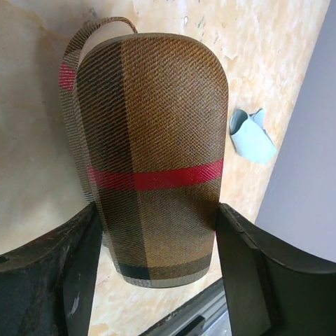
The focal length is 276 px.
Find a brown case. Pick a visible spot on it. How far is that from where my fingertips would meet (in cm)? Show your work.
Where the fingertips would meet: pixel (163, 207), depth ≈ 14.9 cm
Brown case: pixel (149, 119), depth ≈ 10.3 cm
Forward = object depth - fingertip depth = 10.3 - 14.9 = -4.6 cm
Right of the fingertips ≈ -0.4 cm
Down from the fingertips ≈ -3.9 cm
Total distance = √(forward² + right² + down²) = √((-4.6)² + (-0.4)² + (-3.9)²) = 6.0 cm
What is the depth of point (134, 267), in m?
0.14
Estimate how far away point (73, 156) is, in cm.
15.5
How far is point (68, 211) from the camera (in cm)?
16.8
